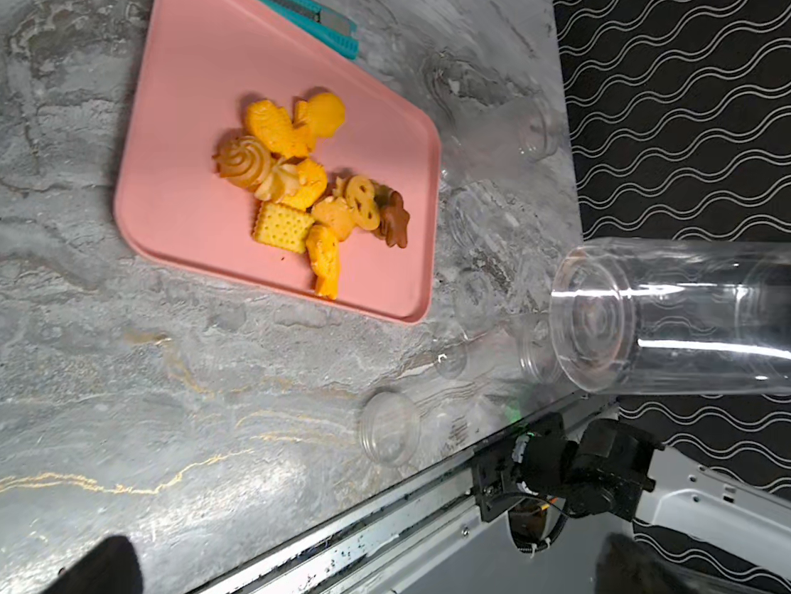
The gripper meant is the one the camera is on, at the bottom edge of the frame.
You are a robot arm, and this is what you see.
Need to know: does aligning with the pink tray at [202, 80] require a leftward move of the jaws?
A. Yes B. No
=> A.
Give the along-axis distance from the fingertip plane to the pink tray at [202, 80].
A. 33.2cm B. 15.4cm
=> A.
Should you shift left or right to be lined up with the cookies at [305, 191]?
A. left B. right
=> A.
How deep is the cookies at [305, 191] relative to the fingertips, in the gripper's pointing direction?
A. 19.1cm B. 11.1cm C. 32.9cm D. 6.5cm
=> C.
